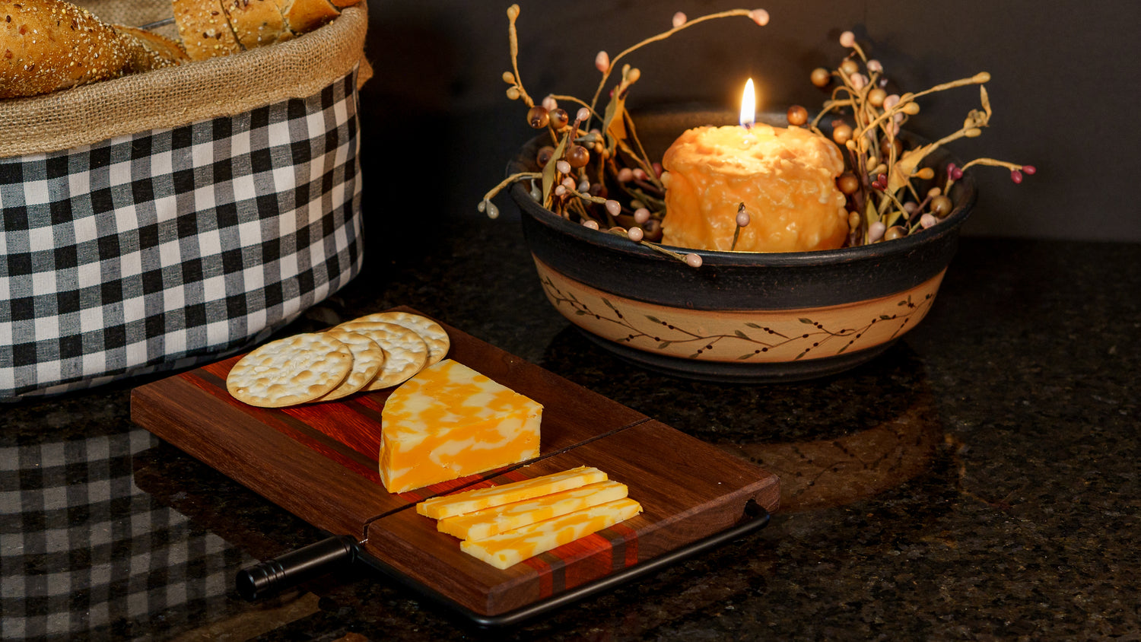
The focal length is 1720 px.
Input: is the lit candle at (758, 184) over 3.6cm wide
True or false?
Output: True
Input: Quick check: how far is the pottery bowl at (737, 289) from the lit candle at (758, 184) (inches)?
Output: 2.1in
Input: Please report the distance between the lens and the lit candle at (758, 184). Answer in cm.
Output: 73.7cm
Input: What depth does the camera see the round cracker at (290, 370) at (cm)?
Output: 71.8cm
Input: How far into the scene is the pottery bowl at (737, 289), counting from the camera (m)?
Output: 0.711m
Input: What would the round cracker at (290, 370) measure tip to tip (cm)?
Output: 5.4cm
